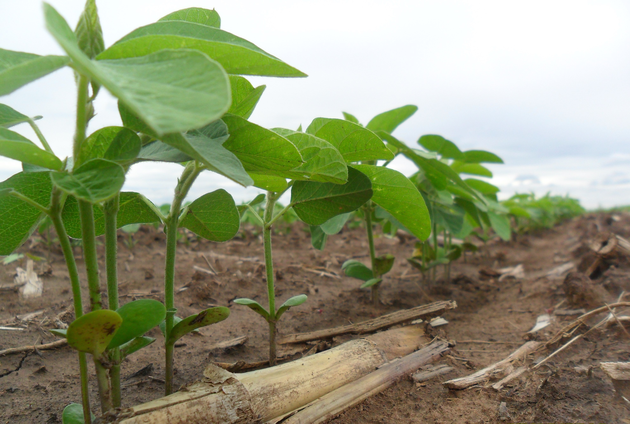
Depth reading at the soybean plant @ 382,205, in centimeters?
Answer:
26.2
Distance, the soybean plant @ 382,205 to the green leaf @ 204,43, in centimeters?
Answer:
14.0
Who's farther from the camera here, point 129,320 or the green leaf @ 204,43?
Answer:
point 129,320
